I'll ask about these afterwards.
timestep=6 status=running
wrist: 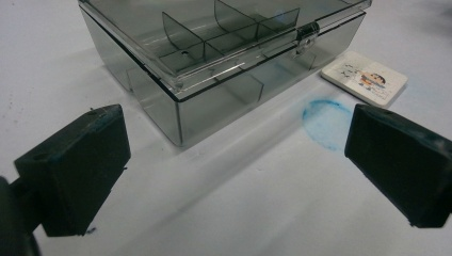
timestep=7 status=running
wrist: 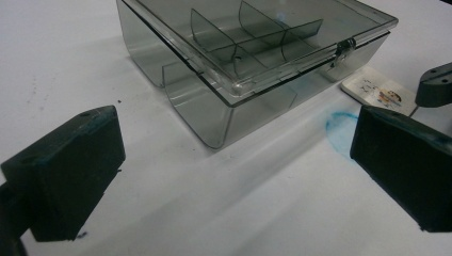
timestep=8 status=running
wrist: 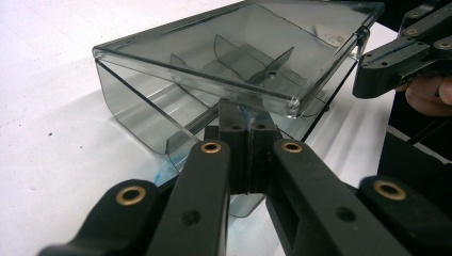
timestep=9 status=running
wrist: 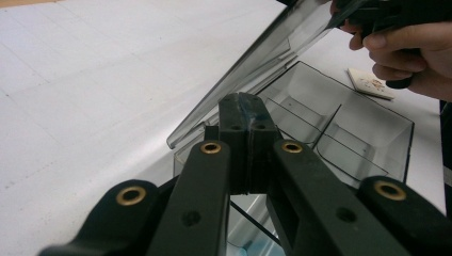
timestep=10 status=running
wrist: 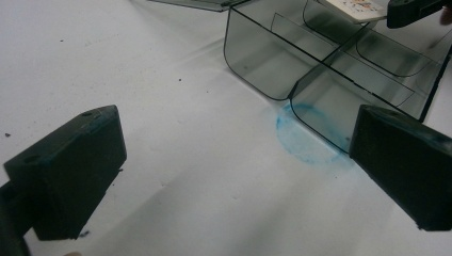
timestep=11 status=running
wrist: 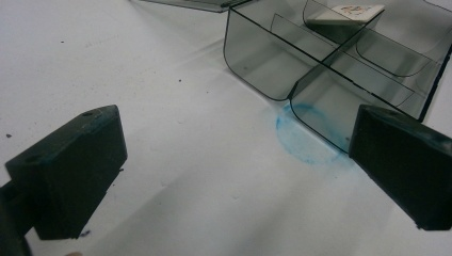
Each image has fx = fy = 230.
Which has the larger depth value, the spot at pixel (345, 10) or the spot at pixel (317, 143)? That would be the spot at pixel (345, 10).
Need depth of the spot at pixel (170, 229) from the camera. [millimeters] Around 105mm.
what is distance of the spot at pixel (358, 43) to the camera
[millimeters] 230mm, roughly.
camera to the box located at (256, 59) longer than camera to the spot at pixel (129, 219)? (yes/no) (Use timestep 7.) Yes
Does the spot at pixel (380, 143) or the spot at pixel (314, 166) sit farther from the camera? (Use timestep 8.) That's the spot at pixel (380, 143).
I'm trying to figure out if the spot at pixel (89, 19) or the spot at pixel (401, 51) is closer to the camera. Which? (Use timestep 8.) The spot at pixel (401, 51) is closest.
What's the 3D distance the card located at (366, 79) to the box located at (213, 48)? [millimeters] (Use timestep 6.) I get 131mm.
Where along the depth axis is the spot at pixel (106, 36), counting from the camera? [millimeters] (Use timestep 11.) Maybe 180mm.
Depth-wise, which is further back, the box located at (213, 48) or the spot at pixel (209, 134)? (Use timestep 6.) The box located at (213, 48) is more distant.
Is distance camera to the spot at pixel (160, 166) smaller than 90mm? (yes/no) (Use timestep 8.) No
